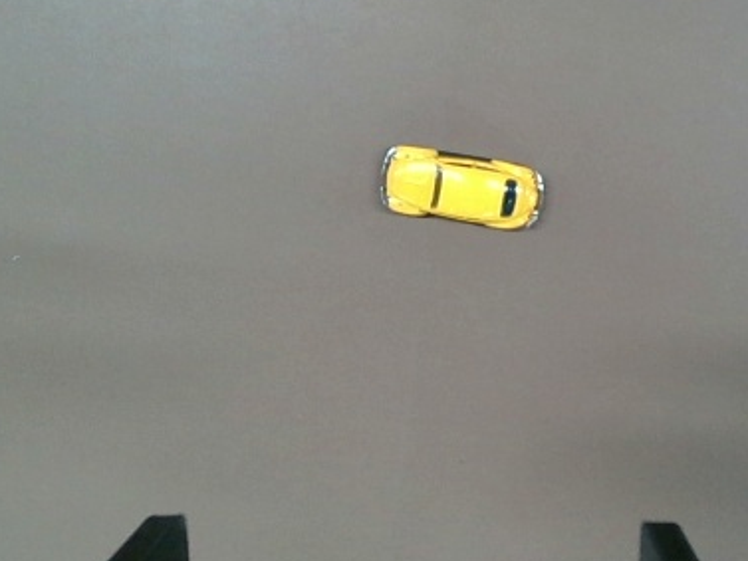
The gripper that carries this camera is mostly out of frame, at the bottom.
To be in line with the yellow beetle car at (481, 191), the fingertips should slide 2.1 cm to the right.
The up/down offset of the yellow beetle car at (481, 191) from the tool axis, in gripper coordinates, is 6.4 cm up.
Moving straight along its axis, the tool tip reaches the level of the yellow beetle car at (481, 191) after 36.5 cm.
